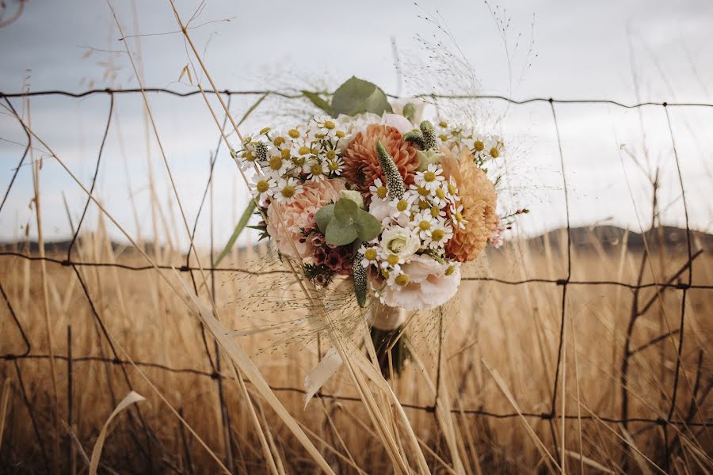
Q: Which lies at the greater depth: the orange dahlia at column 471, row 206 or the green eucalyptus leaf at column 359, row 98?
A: The green eucalyptus leaf
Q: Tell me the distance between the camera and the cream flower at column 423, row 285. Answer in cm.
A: Approximately 54 cm
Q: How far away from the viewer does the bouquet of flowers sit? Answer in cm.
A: Approximately 53 cm
